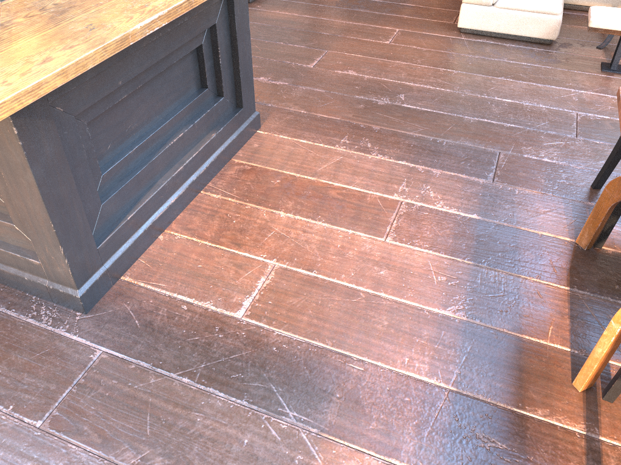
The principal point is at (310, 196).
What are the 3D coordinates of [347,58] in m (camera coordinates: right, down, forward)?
(0.28, -1.04, 4.04)

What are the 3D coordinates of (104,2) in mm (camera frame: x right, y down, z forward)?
(-777, -735, 2026)

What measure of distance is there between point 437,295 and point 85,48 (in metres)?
1.58

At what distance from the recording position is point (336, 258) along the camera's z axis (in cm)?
236

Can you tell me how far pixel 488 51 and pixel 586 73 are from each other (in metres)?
0.72

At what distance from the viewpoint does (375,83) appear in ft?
12.2

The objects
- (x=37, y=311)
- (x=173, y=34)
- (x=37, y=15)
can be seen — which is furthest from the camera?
(x=173, y=34)

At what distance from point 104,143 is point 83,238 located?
16.2 inches

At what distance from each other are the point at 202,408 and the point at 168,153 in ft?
3.87

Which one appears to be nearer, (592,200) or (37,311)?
(37,311)

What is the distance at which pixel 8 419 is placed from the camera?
176 centimetres

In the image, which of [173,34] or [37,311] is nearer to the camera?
[37,311]

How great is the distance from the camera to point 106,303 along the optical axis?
7.07ft

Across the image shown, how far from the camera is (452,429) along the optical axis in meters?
1.74

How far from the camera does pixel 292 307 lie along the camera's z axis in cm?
214

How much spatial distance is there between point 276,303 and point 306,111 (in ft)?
5.20

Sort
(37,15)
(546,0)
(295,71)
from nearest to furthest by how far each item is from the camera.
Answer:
(37,15) → (295,71) → (546,0)

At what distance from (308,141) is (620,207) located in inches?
63.4

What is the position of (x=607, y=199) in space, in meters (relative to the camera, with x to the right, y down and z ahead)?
(1.22, 0.01, 2.21)

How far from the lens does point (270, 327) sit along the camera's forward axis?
2.06 m

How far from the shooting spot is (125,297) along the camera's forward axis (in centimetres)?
218

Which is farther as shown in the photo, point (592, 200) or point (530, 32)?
point (530, 32)

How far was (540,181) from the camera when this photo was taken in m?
2.81
